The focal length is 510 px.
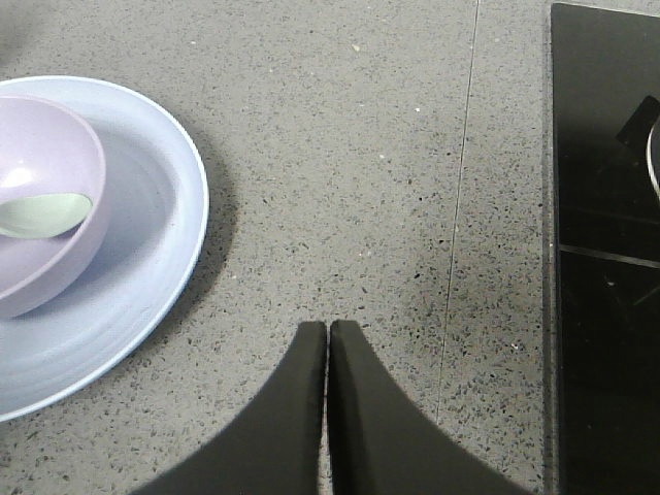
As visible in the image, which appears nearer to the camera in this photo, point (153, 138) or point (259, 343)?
point (259, 343)

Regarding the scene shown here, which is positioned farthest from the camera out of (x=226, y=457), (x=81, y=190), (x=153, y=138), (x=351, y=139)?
(x=351, y=139)

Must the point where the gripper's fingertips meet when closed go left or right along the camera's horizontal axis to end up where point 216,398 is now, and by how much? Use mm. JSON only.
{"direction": "left", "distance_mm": 59}

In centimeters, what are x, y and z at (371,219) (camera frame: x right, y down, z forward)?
(2.7, -0.7, 32.5)

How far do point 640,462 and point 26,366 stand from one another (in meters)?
0.31

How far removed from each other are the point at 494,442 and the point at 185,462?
23.1 centimetres

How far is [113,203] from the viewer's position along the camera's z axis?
319mm

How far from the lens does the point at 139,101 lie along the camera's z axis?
33.2 cm

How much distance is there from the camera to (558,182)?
33.8cm

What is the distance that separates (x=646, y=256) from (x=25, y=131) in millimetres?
377

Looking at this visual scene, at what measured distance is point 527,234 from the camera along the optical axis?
321 mm

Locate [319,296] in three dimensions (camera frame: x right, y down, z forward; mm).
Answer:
(-6, 39, 296)

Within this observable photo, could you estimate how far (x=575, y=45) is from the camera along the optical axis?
1.350ft

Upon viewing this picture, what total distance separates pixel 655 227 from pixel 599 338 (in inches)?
3.59

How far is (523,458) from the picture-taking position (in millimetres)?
253

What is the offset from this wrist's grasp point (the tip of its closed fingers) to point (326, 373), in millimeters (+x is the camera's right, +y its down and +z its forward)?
(-1, -2, -22)

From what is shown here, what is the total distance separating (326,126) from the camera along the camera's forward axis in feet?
1.20

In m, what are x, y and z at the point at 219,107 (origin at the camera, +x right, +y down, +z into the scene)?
(-0.081, -0.090, 0.373)

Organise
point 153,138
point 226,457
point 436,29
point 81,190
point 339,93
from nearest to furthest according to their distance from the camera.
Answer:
1. point 226,457
2. point 81,190
3. point 153,138
4. point 339,93
5. point 436,29

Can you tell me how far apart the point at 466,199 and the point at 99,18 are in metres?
0.33

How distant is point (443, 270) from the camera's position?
1.005 feet

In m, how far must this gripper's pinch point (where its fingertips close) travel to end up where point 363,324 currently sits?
0.17

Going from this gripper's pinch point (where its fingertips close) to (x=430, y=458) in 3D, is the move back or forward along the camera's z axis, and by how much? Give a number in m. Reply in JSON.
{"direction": "back", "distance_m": 0.055}

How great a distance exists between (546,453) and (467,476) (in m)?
0.23

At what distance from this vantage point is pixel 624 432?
0.25m

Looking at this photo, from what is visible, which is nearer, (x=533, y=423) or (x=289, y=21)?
(x=533, y=423)

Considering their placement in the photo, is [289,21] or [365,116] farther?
[289,21]
